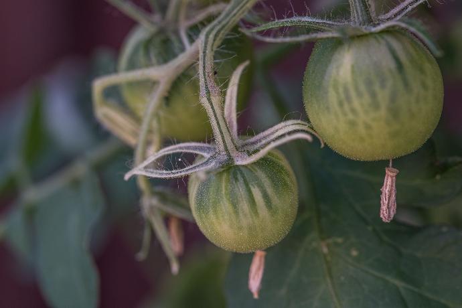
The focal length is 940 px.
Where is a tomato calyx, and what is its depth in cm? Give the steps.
Pixel: (227, 155)
Endpoints: (124, 176), (306, 122)
Size in pixels = √((306 - 124)² + (176 - 122)²) = 190 px
Physical size ≈ 3.0 cm
Distance from the camera = focal length × physical size / size in pixels = 940 × 3.0 / 190 = 14.8 cm
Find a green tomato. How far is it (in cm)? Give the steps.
Pixel: (373, 95)
Endpoints: (303, 86), (441, 103)
Size in pixels = √((441 - 303)² + (103 - 86)²) = 139 px
Physical size ≈ 2.0 cm
Distance from the camera = focal length × physical size / size in pixels = 940 × 2.0 / 139 = 13.5 cm
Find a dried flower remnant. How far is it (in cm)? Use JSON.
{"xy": [389, 194], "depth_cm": 14.3}
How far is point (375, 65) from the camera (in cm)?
13.4
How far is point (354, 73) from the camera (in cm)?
13.5
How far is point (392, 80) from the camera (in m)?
0.133
